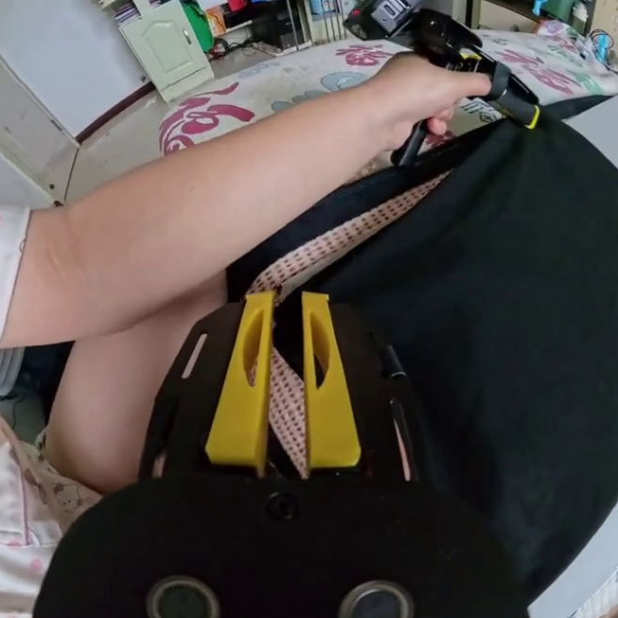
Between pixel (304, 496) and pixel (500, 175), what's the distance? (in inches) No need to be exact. ~10 inches
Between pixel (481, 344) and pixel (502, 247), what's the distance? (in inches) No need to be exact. ~3 inches
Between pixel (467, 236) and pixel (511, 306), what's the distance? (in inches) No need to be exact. ~2 inches
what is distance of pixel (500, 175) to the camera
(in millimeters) ~183 millimeters
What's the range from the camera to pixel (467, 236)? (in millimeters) ~173 millimeters
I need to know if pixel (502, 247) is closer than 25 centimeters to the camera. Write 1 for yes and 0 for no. 1
